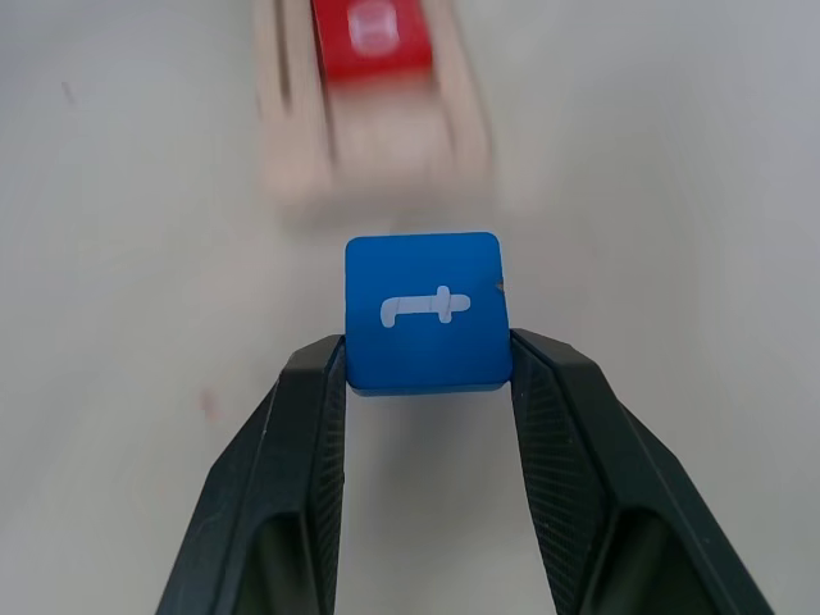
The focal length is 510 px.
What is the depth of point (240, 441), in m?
0.07
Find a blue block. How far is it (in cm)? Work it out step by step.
Location: (426, 306)
Edges: (346, 317), (505, 310)
Size in the image = sqrt((505 - 346)^2 + (317 - 310)^2) = 159 px
Actual size ≈ 3.0 cm
Depth = focal length * actual size / size in the image = 510 * 3.0 / 159 = 9.6 cm
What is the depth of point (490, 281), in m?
0.10
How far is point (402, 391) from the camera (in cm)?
9.3
